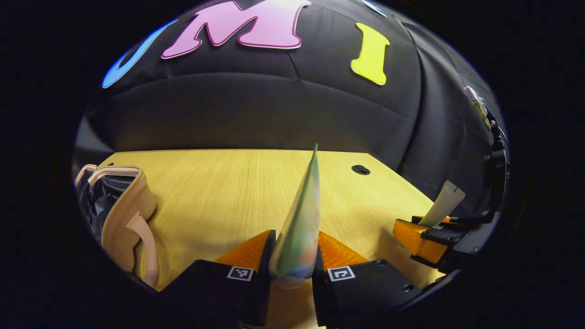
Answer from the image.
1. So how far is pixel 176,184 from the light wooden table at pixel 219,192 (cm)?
11 centimeters.
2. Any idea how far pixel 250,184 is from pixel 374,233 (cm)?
24 centimeters.
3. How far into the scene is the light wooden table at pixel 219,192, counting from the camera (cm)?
23 centimeters.
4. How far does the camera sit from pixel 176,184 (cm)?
23 centimeters.
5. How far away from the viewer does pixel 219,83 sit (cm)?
26 centimeters.
